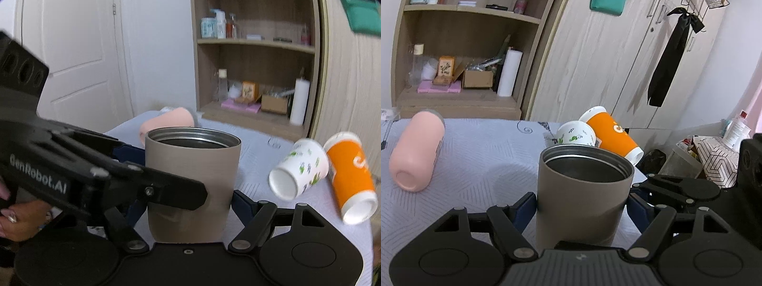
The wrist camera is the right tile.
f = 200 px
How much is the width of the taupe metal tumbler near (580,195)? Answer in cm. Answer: 6.1cm
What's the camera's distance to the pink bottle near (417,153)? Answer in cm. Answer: 15.8cm
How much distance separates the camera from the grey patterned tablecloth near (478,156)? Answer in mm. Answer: 266mm
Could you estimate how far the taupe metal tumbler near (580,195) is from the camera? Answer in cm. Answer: 11.3cm
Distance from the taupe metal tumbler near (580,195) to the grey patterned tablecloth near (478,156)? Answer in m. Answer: 0.217m
